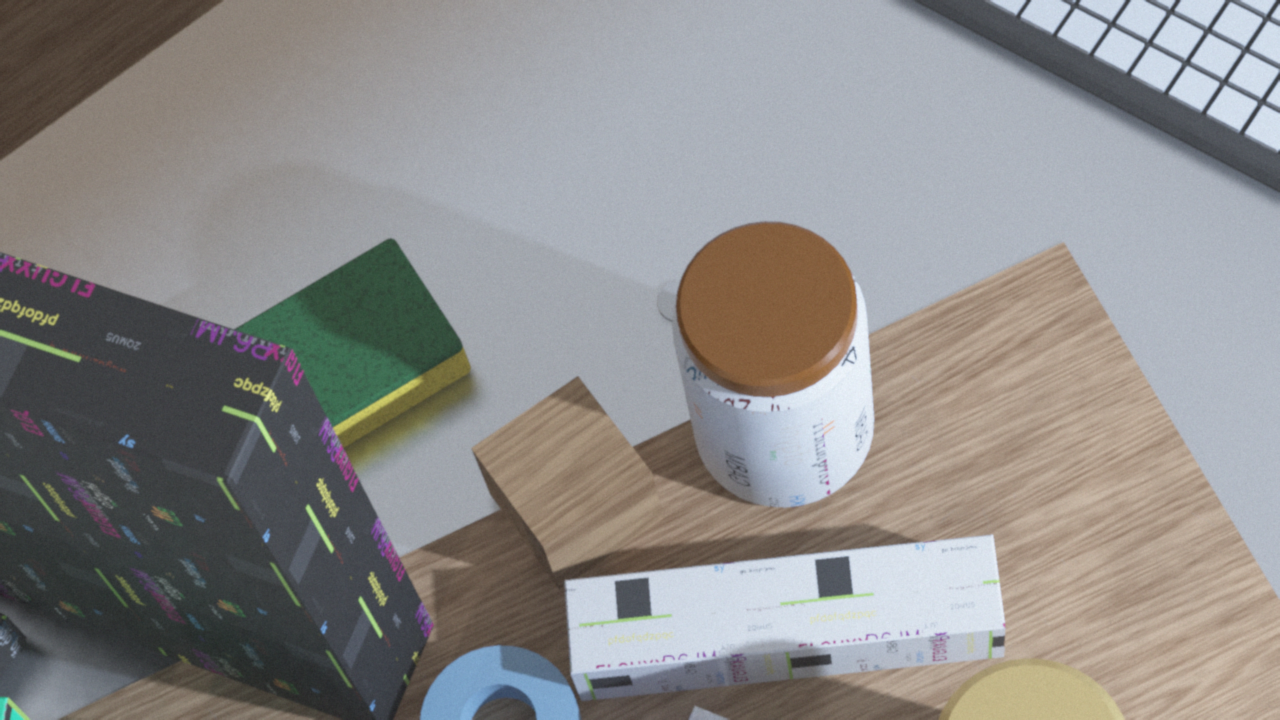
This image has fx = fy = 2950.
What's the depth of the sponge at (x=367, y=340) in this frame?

1.3 m

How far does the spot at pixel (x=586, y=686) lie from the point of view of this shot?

1.2 m

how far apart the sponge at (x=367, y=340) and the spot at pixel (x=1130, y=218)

0.3 m

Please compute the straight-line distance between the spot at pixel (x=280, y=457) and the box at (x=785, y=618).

0.3 m

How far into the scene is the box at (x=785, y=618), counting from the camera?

1.2 m

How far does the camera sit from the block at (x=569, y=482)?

1.2 m

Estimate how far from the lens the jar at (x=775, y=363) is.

1.1 m

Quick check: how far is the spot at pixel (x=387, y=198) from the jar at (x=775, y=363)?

0.3 m

